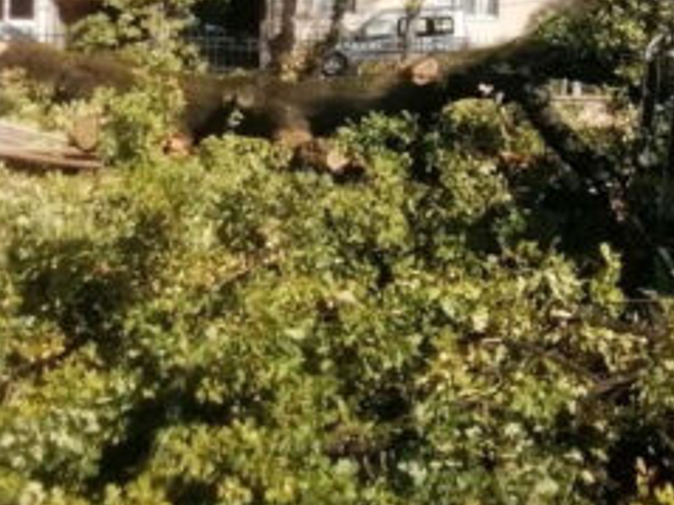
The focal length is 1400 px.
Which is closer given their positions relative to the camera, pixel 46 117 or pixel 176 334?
pixel 176 334

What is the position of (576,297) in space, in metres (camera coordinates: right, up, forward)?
(0.95, -0.18, 5.53)

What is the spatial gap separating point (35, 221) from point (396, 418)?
75.4 inches

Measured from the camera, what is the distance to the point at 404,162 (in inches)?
335

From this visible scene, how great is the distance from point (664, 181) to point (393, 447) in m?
2.03

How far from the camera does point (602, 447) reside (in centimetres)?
509

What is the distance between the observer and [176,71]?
37.5 feet

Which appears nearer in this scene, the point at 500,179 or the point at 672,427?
the point at 672,427

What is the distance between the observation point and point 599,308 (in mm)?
5429

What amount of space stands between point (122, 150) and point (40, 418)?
350 centimetres

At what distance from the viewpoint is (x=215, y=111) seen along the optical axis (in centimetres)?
1146

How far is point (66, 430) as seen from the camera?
5.34m

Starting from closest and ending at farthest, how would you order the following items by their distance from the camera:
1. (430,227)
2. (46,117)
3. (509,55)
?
(430,227) < (509,55) < (46,117)

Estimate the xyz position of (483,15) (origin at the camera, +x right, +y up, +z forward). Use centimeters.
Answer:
(404, 654, 3819)

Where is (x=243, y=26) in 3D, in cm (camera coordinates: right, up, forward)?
(-214, 526, 3275)

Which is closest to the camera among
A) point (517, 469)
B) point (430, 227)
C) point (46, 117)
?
point (517, 469)

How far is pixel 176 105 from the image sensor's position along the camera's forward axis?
1016 centimetres

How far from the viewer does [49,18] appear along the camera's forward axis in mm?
37495

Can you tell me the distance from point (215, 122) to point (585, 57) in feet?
11.6

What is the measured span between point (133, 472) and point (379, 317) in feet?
3.72

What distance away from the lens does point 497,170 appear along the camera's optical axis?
8.66 m

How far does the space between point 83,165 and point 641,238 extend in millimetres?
5367
